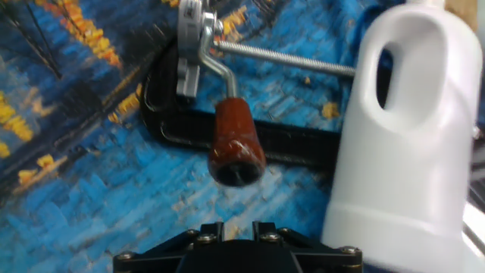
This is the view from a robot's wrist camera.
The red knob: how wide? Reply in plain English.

The real width of the red knob is roughly 0.031 metres.

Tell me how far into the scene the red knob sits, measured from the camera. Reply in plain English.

In camera coordinates, the red knob has a depth of 0.219 metres.

